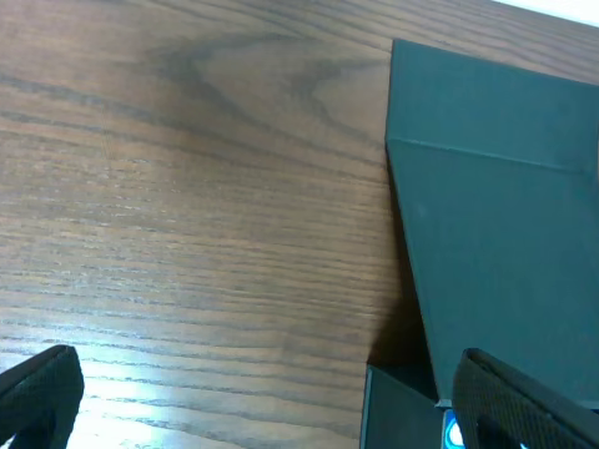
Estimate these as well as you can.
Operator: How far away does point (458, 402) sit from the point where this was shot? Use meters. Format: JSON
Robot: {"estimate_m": 0.097}
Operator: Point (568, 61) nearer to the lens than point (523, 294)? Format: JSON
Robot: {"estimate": false}
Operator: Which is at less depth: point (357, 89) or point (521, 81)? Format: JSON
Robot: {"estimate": "point (357, 89)"}
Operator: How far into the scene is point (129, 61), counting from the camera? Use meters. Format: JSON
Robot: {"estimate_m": 0.253}
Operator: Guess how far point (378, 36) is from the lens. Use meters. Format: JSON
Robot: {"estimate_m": 0.310}
